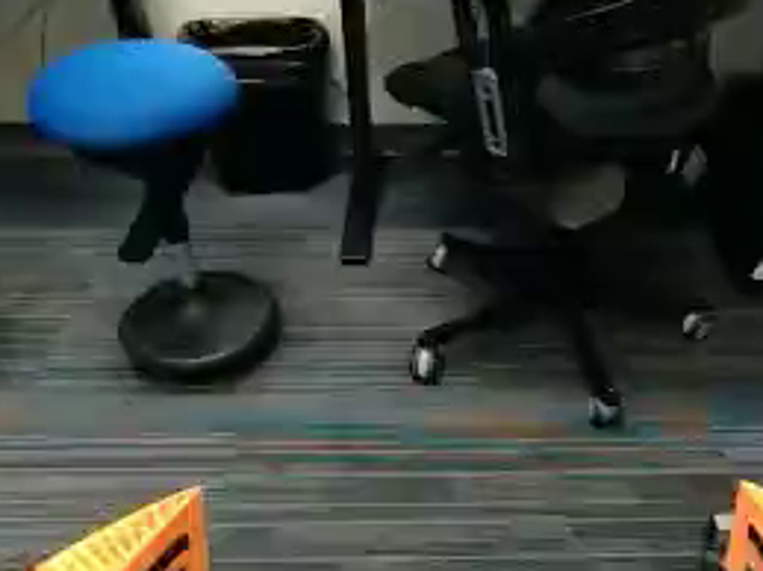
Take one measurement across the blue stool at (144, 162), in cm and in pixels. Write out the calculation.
True size ≈ 61.1 cm
Endpoints: (122, 41), (184, 377)
Apparent size = √((184 − 122)² + (377 − 41)²) = 342 px
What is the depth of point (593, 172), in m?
1.325
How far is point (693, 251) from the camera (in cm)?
183.7
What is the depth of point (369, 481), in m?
1.257
